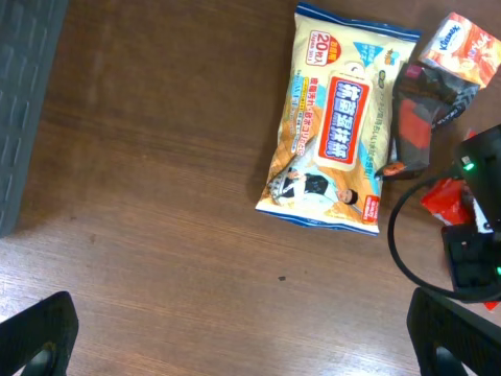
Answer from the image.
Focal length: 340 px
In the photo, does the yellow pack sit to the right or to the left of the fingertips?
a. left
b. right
b. right
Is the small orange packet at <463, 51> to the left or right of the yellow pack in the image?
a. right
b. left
a. right
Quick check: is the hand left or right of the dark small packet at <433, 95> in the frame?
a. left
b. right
a. left
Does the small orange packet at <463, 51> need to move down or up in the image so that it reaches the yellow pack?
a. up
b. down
b. down
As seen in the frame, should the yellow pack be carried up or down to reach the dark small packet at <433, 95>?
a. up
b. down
a. up
